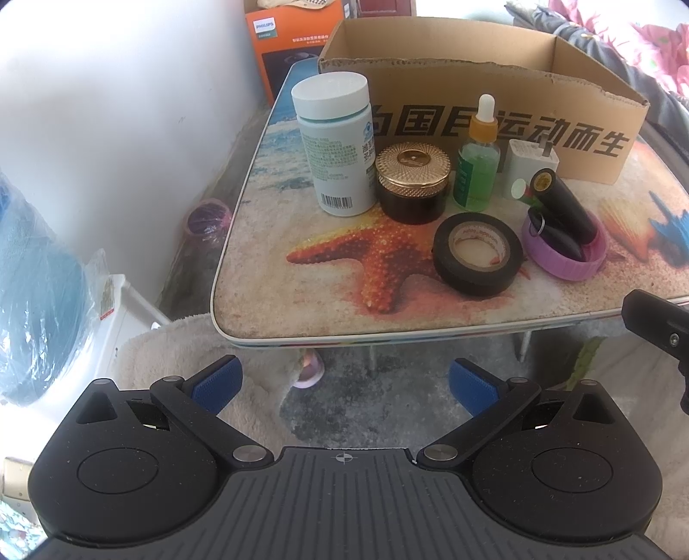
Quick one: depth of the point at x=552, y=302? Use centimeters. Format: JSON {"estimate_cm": 19.3}
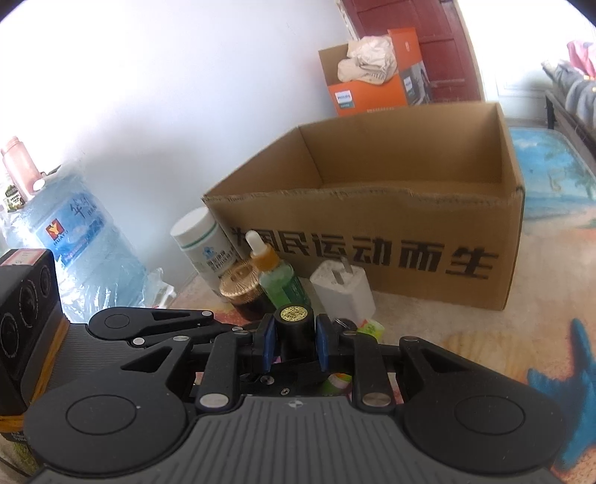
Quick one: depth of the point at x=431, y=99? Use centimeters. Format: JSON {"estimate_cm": 125.7}
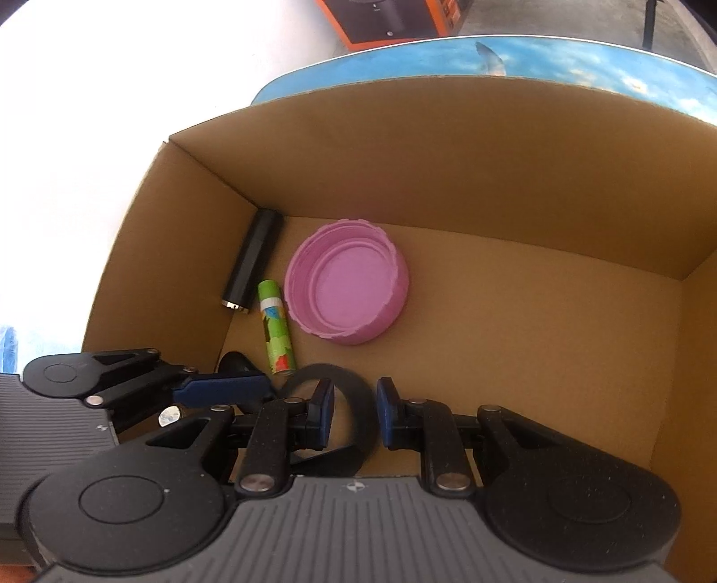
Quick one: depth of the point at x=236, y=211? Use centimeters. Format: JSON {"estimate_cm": 22.2}
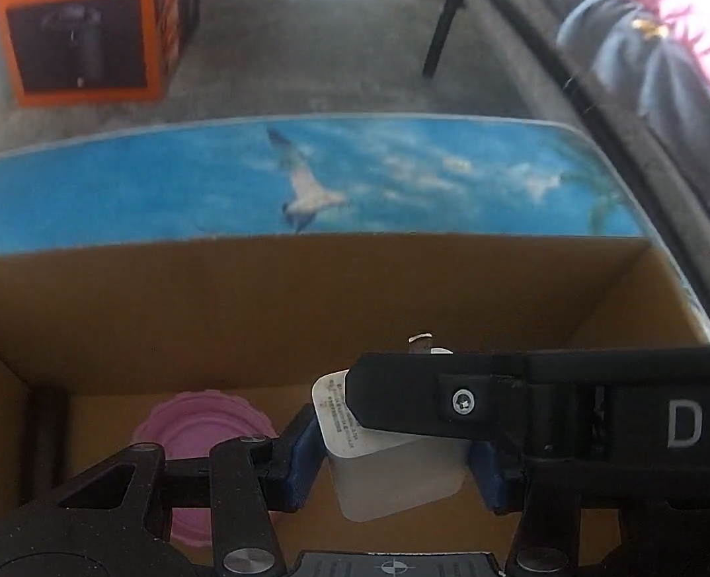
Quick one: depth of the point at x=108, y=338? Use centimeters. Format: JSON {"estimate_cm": 18.6}
